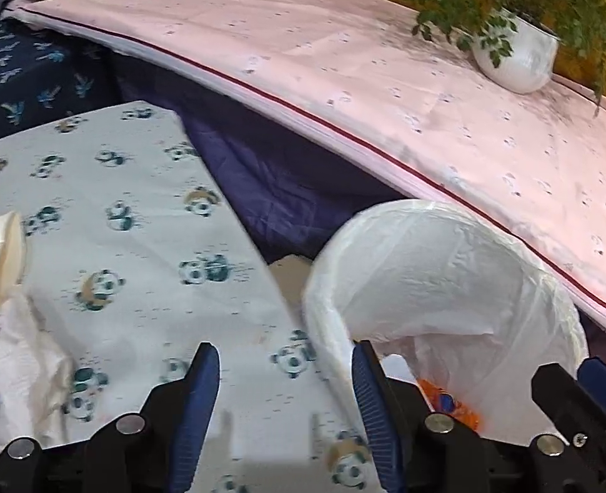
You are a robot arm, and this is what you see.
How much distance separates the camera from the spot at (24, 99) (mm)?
509 mm
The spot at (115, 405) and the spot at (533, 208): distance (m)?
0.405 m
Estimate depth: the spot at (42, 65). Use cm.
51.0 cm
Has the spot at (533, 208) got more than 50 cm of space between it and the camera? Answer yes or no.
no
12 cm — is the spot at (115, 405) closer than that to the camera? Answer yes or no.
no
